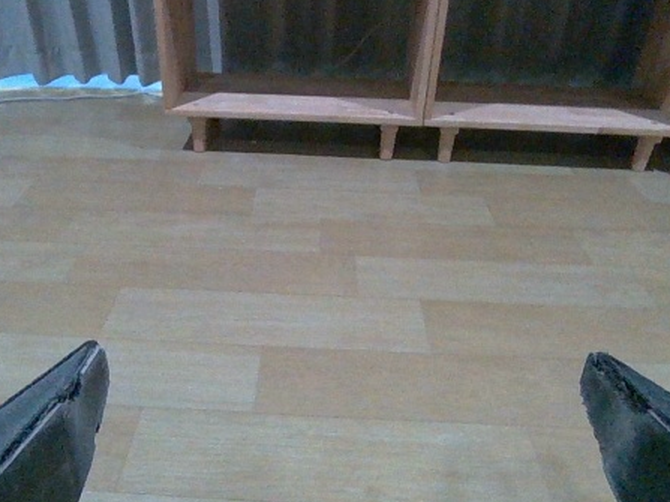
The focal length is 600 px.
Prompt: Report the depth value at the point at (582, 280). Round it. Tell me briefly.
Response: About 105 centimetres from the camera.

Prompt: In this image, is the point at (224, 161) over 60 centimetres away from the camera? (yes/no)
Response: yes

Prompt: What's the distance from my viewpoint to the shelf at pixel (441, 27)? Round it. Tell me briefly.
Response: Maybe 130 centimetres.

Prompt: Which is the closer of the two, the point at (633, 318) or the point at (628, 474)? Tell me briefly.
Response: Looks like the point at (628, 474).

